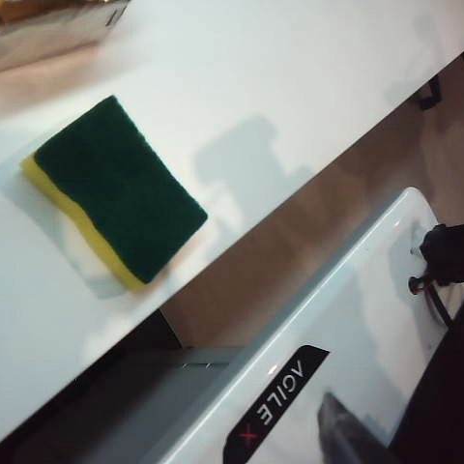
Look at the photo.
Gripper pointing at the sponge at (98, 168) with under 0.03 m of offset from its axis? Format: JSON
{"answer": false}
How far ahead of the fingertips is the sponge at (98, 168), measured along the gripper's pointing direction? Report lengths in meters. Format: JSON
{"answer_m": 0.183}
